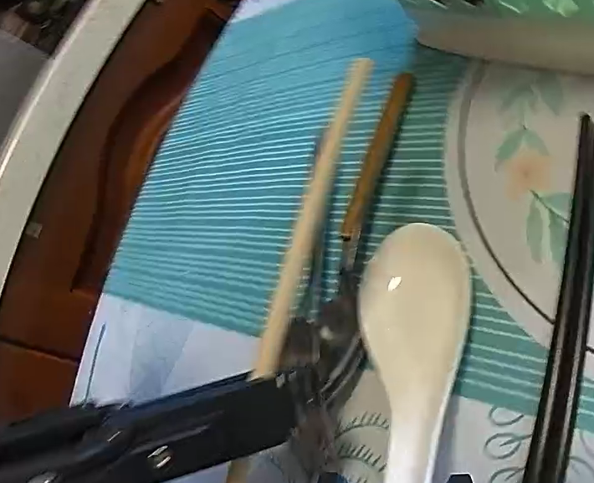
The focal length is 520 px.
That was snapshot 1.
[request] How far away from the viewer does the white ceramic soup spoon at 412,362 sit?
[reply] About 15.3 centimeters
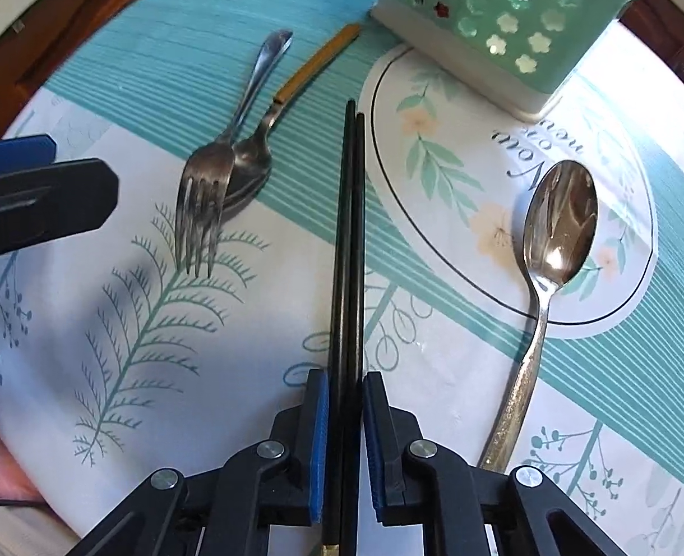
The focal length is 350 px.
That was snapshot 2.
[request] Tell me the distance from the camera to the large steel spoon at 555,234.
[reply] About 12.8 centimeters
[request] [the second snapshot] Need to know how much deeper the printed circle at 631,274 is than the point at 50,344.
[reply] About 2.1 centimeters
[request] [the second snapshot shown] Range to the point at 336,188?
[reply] About 14.6 centimeters
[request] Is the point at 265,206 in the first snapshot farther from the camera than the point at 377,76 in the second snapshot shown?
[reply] Yes
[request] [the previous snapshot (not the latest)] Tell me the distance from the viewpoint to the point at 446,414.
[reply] About 14.5 centimeters
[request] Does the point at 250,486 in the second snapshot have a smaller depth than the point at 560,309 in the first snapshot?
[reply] Yes
